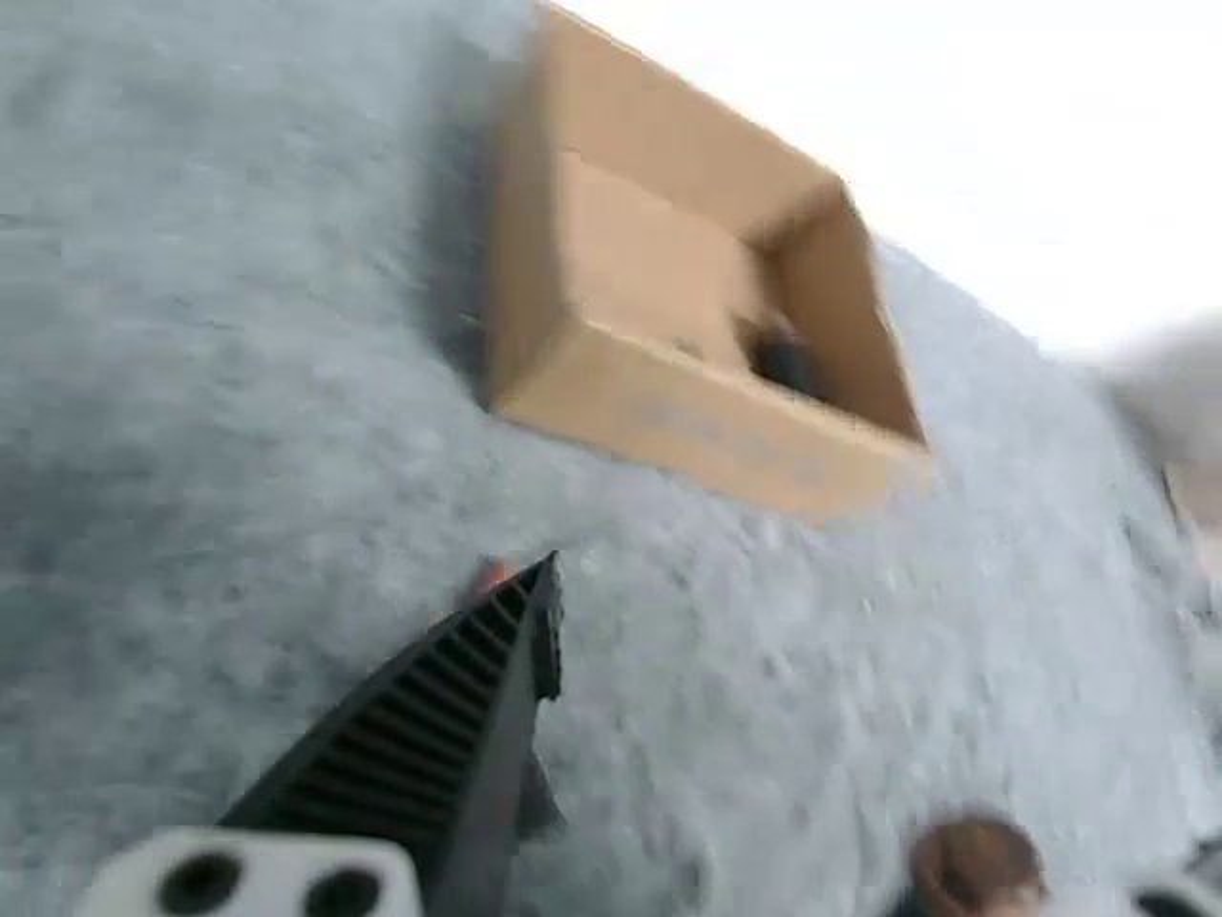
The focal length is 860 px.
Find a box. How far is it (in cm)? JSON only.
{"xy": [669, 409], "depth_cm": 26.3}
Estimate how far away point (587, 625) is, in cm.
24.6
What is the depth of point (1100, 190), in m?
0.48
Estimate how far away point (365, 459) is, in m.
0.23
